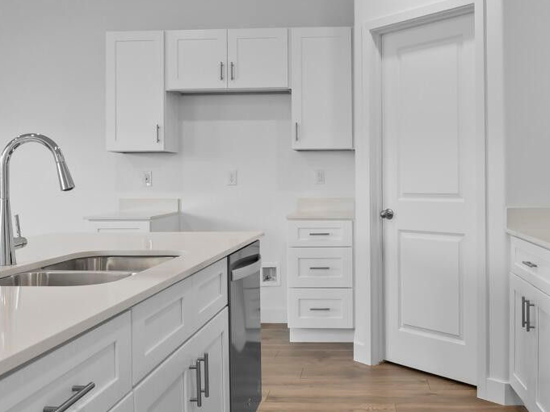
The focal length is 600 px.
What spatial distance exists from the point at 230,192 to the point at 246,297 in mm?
2465

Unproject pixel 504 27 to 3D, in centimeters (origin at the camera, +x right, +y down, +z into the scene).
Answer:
(115, -90, 287)

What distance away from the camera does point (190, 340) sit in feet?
6.03

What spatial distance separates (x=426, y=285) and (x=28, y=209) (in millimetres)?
3458

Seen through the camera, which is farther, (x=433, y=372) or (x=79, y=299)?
(x=433, y=372)

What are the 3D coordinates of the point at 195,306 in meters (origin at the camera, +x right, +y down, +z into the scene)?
(-0.23, 0.31, 1.90)

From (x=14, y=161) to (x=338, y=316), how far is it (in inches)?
119

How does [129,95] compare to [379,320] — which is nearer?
[379,320]

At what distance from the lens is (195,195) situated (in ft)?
16.3

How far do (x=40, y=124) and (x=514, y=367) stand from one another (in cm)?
414

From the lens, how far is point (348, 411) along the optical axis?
115 inches

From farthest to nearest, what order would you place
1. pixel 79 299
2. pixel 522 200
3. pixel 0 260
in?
pixel 522 200 > pixel 0 260 > pixel 79 299

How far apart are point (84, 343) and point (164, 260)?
100 centimetres

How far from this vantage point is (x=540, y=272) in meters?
2.31

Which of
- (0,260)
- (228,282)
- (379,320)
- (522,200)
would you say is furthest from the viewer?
(379,320)

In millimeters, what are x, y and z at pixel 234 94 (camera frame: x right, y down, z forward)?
(-303, -897, 4871)

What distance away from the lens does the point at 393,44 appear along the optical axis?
3519 mm

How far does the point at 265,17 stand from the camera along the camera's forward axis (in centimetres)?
482

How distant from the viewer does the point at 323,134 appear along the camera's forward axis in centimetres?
436

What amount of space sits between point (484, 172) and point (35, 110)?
12.4 feet

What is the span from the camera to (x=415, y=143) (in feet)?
11.1

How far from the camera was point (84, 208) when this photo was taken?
5156mm

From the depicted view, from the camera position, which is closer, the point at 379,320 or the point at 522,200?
the point at 522,200
